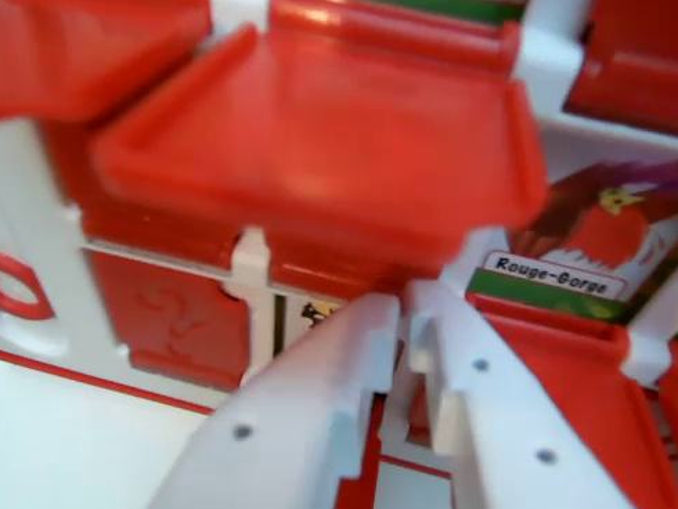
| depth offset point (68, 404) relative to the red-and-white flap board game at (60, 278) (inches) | 1.5 |
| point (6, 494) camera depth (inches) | 5.1 |
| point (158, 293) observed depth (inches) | 3.5 |
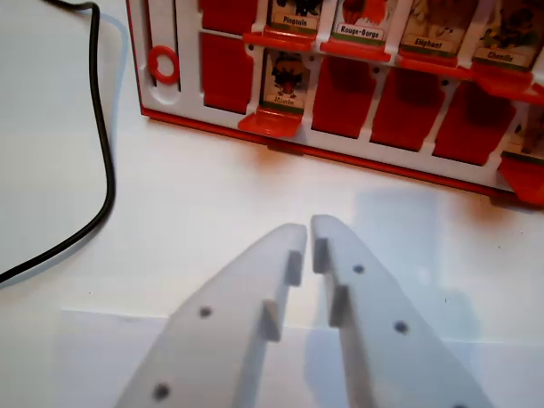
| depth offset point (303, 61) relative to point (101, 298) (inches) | -1.1 |
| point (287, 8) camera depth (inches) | 5.6 |
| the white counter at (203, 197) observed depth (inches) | 7.3 |
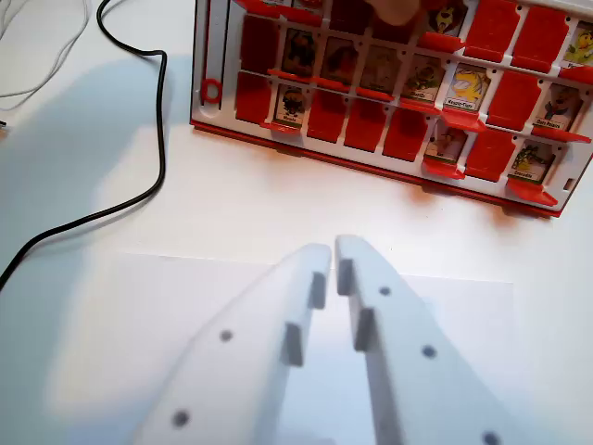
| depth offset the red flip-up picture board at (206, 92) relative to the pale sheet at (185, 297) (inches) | 1.5 |
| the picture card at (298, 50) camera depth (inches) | 9.6 |
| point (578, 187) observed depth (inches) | 10.3 |
